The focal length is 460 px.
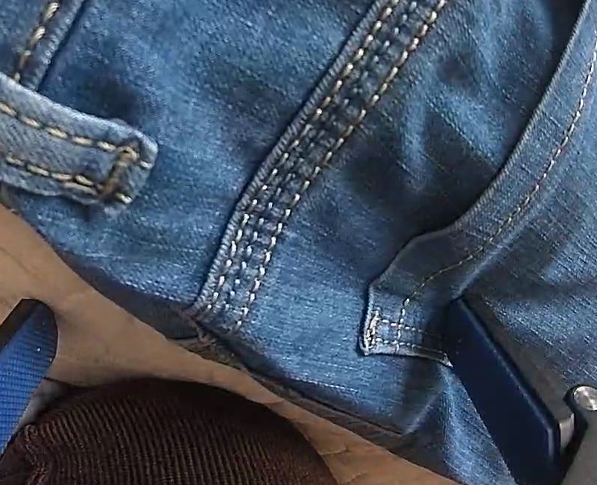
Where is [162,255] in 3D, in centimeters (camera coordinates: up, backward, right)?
(-0.2, -7.1, -2.2)

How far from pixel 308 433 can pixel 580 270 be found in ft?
0.293

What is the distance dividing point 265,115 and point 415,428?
93 millimetres

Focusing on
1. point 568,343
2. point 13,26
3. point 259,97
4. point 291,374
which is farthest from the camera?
point 568,343

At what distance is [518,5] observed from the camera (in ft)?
0.253

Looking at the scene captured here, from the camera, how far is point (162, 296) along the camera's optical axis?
73mm

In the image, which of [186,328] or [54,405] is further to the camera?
[54,405]

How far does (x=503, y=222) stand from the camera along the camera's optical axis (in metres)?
0.095

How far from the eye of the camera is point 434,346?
0.359 feet

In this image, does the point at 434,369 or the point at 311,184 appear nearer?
the point at 311,184

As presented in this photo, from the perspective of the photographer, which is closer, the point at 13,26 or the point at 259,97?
the point at 13,26

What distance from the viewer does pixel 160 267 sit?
2.83 inches

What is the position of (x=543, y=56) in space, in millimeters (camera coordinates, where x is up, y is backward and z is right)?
(37, -83, 55)

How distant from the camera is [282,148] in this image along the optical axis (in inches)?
2.84

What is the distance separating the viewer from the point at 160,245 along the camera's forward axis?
0.070 meters

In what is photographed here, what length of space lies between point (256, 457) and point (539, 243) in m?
0.087

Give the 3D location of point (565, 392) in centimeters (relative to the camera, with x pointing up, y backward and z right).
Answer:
(-3.1, -7.6, 5.2)

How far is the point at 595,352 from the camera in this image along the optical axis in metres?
0.125

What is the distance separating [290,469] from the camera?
0.109 m

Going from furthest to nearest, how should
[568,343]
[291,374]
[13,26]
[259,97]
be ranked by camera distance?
[568,343] → [291,374] → [259,97] → [13,26]

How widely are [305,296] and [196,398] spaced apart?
47mm

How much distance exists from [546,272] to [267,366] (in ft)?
0.246

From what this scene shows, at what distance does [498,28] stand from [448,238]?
4.4 centimetres
